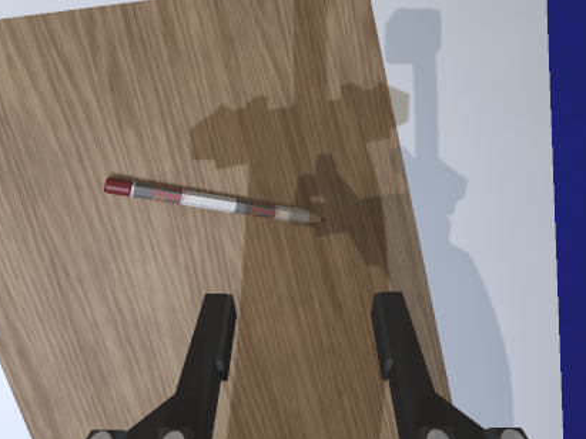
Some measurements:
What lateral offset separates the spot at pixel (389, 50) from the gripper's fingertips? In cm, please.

For the spot at pixel (389, 50): 6.9 cm right.

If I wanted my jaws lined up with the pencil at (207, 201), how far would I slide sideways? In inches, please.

2.3 in left, more or less.

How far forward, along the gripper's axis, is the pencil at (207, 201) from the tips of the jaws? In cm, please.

11.6 cm.

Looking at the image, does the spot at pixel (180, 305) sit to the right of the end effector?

Nope.

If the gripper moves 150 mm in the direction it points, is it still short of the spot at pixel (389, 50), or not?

Yep.

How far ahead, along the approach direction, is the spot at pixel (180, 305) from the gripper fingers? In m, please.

Something like 0.079 m.

